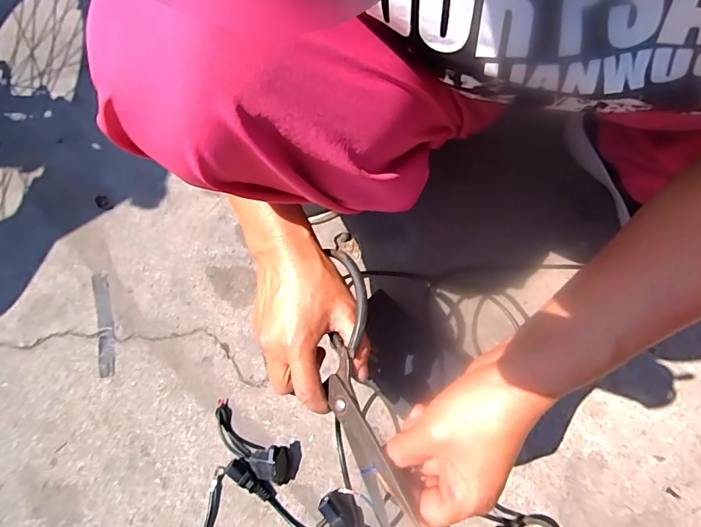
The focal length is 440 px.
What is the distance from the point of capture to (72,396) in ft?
1.66

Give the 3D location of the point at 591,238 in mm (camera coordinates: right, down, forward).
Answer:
(304, -31, 552)

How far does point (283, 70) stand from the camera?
0.593 feet

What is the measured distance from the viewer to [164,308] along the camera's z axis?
538mm

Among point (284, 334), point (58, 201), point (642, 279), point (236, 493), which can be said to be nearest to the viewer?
point (642, 279)

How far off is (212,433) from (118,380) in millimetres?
130

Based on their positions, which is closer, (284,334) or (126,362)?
(284,334)

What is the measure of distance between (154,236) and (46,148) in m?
0.21

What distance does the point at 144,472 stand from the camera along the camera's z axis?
47.9cm

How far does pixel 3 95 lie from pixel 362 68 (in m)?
0.69

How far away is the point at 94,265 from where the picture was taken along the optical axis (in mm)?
556

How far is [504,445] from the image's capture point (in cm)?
26.5

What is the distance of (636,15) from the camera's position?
182 mm

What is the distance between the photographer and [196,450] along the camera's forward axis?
485 millimetres

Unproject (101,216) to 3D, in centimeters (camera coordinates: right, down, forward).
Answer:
(-33.1, -6.3, 58.1)

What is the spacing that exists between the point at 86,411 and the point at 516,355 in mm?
476

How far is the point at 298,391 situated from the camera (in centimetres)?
33.1

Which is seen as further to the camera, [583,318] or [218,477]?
[218,477]

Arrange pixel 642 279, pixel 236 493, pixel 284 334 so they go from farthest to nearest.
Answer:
1. pixel 236 493
2. pixel 284 334
3. pixel 642 279

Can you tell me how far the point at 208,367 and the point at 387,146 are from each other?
1.254 ft

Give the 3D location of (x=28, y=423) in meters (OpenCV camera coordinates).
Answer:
(-0.365, 0.182, 0.496)

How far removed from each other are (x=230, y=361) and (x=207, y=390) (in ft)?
0.13

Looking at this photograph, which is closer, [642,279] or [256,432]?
[642,279]
